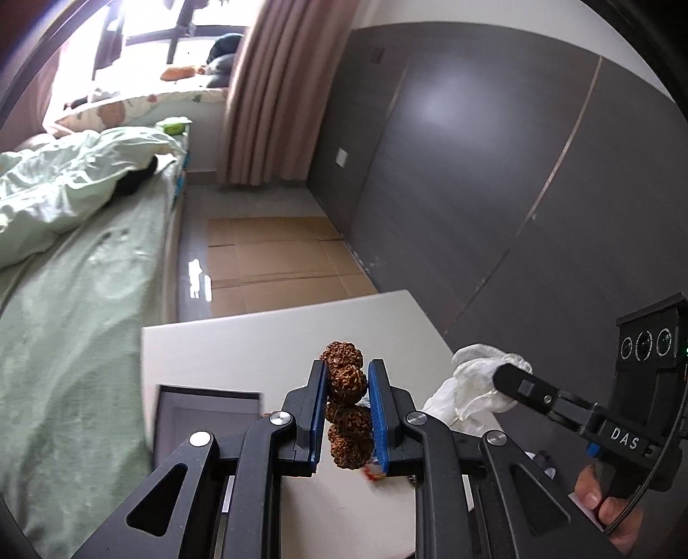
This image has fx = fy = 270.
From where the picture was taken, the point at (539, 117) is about 16.5 inches away.
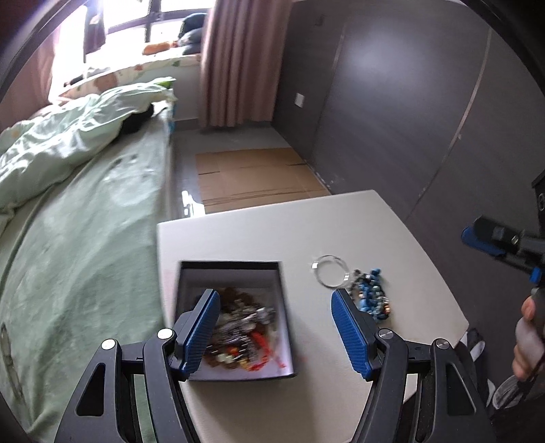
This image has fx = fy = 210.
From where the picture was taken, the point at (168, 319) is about 8.1 inches away.
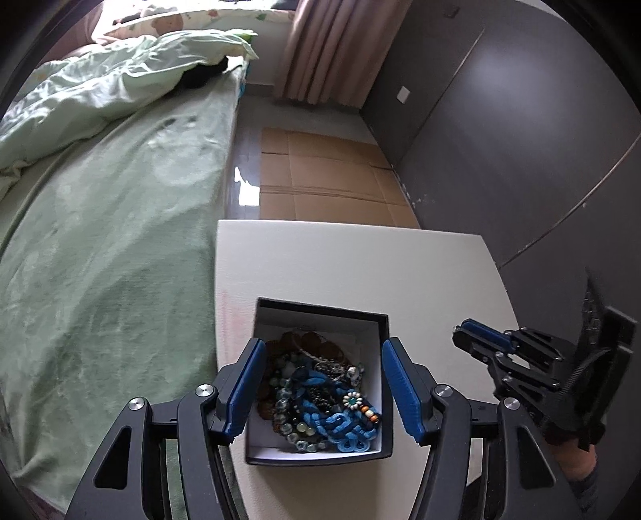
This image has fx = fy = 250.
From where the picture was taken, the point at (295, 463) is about 4.8 inches away.
